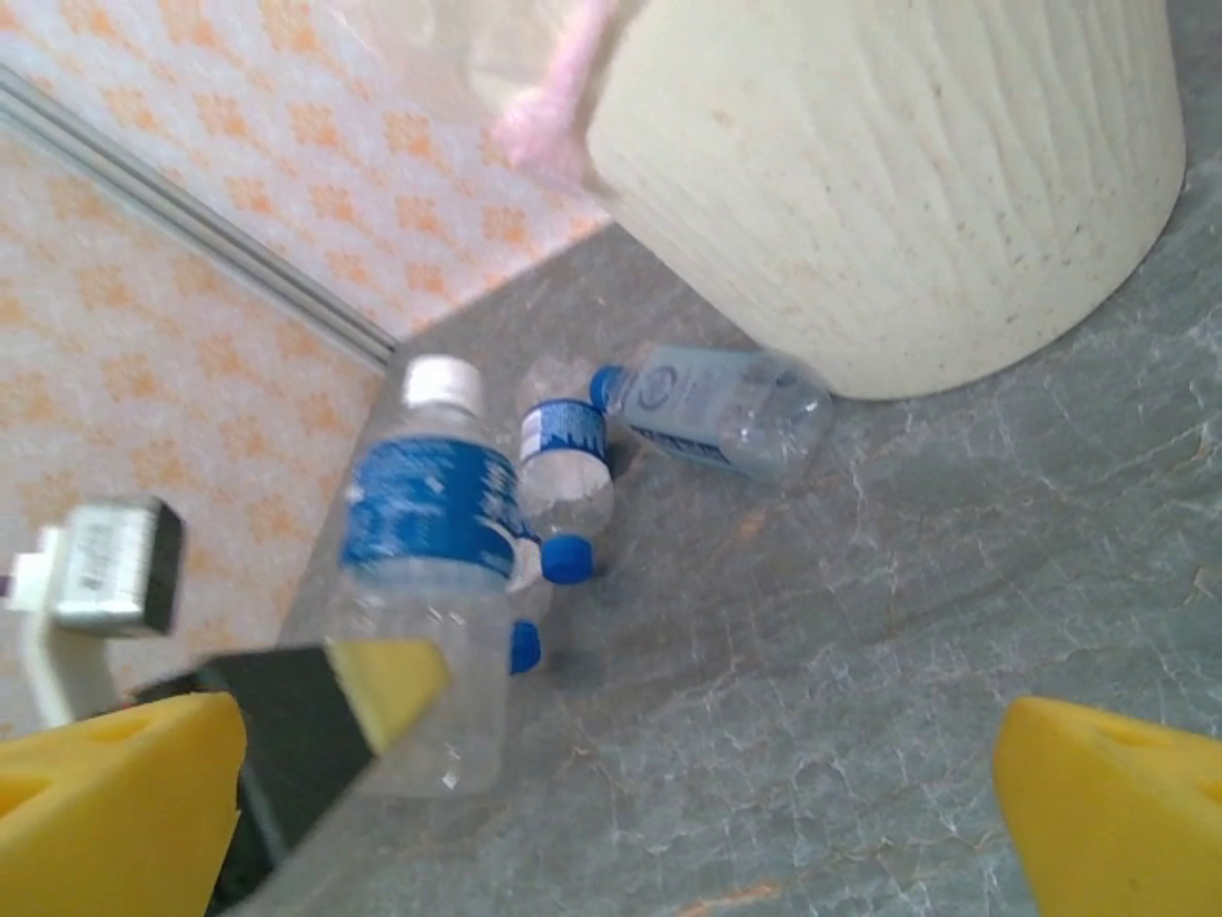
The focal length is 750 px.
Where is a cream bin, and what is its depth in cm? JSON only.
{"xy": [898, 172], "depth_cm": 25.3}
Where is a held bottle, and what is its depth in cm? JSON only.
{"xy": [430, 554], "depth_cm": 25.7}
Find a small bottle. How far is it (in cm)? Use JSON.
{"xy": [568, 469], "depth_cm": 45.7}
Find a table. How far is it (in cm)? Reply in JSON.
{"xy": [611, 822], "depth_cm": 35.9}
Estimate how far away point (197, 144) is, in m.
0.746
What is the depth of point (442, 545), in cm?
25.9
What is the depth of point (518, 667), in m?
0.424
